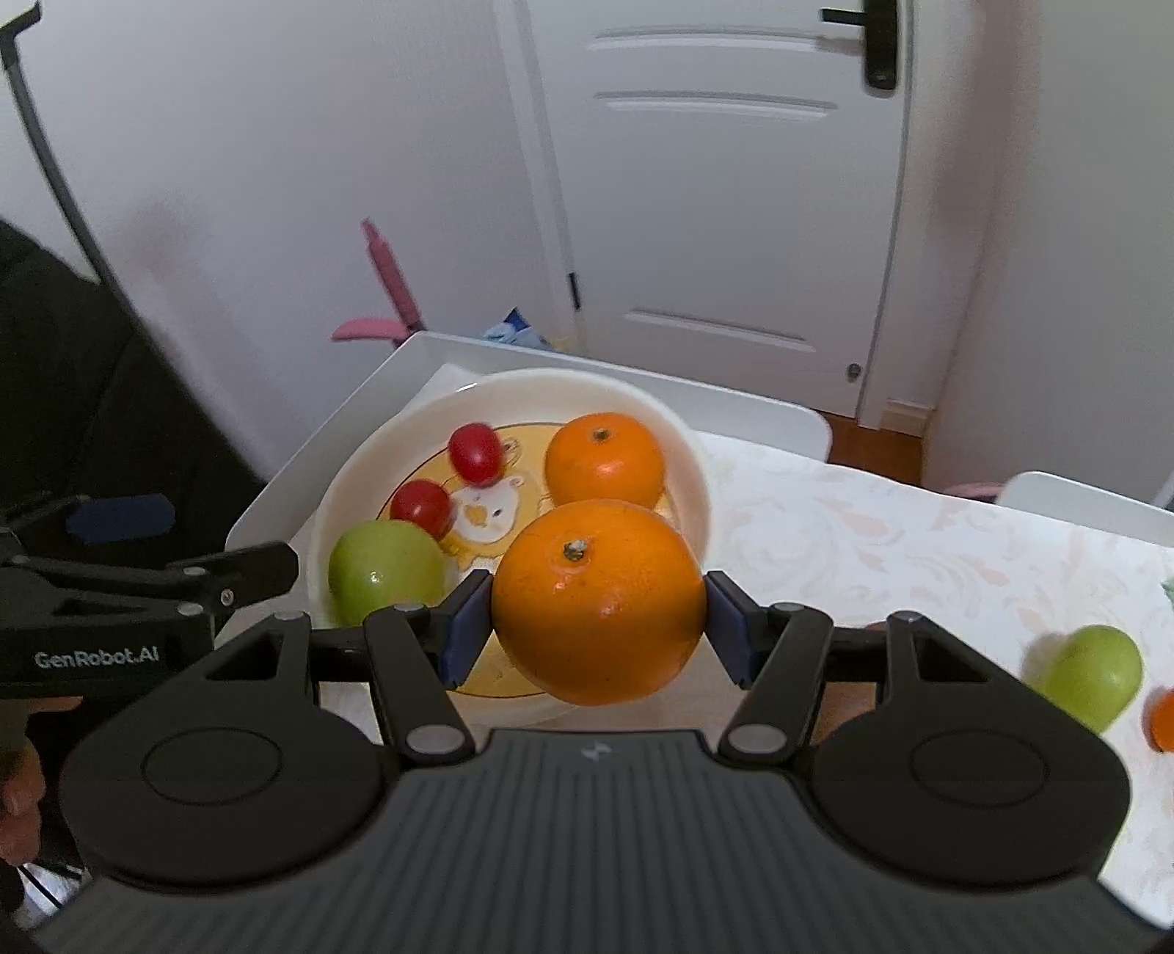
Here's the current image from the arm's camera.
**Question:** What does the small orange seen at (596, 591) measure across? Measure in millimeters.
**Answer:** 50

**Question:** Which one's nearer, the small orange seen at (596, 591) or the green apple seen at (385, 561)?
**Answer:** small orange

